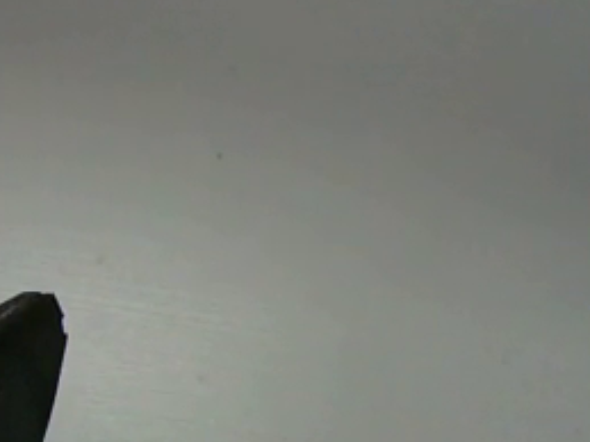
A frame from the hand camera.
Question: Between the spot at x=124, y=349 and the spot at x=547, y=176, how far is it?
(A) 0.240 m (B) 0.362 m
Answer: (A)

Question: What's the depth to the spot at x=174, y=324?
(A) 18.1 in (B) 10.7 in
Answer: (A)

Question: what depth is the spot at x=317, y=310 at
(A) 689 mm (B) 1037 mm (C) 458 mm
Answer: (C)

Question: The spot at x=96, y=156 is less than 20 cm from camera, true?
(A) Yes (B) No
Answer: (B)

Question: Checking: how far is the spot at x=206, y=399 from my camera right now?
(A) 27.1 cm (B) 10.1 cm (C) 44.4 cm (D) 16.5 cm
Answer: (C)

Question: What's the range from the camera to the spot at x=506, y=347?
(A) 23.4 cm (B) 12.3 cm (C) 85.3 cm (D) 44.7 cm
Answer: (D)

